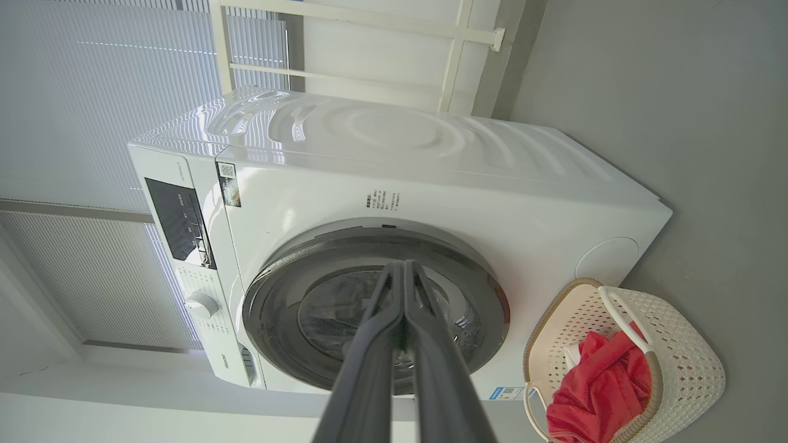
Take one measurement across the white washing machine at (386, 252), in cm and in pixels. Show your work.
Actual size ~ 74.8 cm
Edges: (157, 227), (622, 278)
Size in the image = sqrt((622 - 157)**2 + (278 - 227)**2) = 468 px
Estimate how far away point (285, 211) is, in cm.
43.6
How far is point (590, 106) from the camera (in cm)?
68.1
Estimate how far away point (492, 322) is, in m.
0.504
